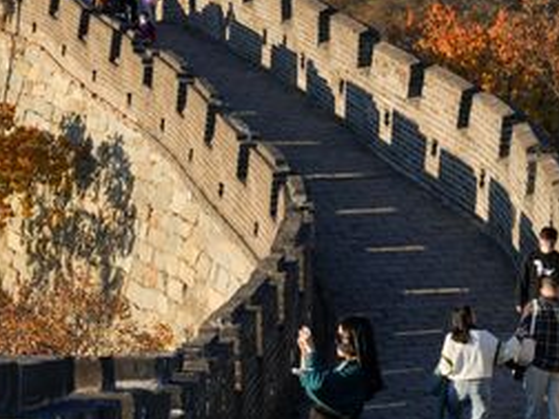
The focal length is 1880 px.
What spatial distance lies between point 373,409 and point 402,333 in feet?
7.11

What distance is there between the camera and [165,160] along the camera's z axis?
26.2 meters

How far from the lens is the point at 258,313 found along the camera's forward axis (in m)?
13.7

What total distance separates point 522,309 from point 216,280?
10.1 m

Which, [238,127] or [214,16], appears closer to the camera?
[238,127]

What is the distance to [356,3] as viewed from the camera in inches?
2238

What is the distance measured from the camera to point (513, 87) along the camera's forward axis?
107ft

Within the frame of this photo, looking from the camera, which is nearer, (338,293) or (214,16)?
(338,293)

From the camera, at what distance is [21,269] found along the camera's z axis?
3267cm

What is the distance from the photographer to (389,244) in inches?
806

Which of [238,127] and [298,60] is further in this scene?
[298,60]

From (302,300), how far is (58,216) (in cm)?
1472

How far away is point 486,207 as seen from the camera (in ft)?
69.1

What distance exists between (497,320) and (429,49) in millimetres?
17939

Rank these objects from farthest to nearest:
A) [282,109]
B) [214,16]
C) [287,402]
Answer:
[214,16]
[282,109]
[287,402]

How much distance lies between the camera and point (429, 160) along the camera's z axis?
897 inches

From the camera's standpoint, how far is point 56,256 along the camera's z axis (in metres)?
31.5

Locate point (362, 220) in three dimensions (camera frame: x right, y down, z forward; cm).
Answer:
(94, 13, 2132)

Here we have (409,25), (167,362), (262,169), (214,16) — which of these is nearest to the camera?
(167,362)

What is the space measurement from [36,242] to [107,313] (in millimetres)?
4895

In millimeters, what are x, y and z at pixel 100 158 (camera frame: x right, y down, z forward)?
(-2789, -797, 29261)

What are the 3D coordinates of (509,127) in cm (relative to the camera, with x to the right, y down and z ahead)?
(252, -90, 2078)

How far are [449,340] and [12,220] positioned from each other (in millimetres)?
21373
